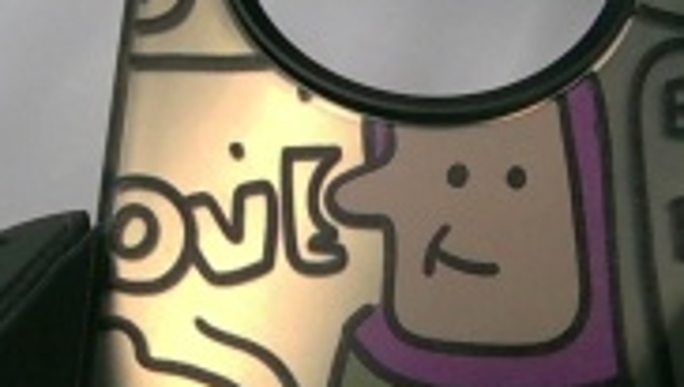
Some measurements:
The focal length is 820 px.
**Question:** How far is the surface at (x=208, y=231) from where the picture was taken?
**Answer:** It's roughly 87 millimeters from the lens.

**Question:** How far off is the surface at (x=415, y=167) from whoever took this picture?
**Answer:** Around 89 millimeters.

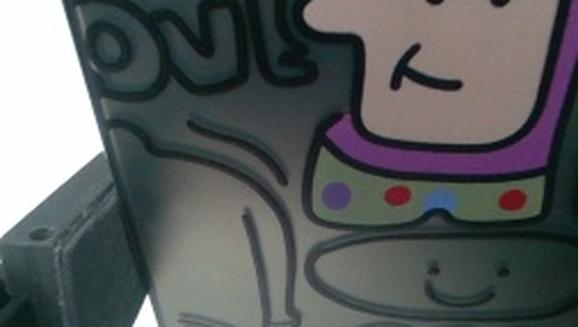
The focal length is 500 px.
**Question:** How far is the surface at (x=195, y=293) from where the picture was taken?
**Answer:** It's roughly 80 millimeters from the lens.

**Question:** How far off is the surface at (x=3, y=10) from whoever took this picture?
**Answer:** Around 244 millimeters.

